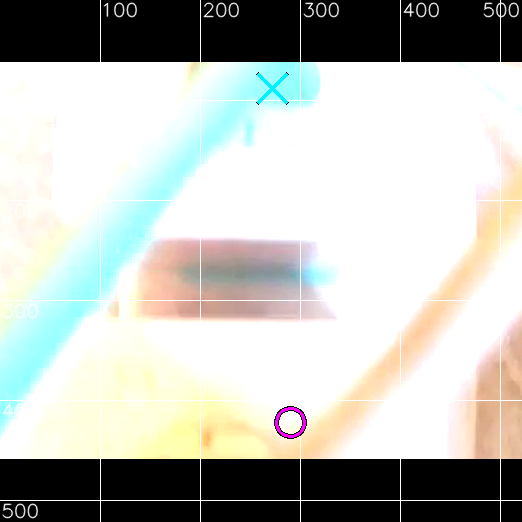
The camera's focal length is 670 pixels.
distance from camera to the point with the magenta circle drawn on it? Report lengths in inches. approx. 2.9 inches
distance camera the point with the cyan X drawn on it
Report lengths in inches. approx. 3.3 inches
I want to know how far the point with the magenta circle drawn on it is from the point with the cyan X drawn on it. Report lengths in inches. approx. 1.6 inches
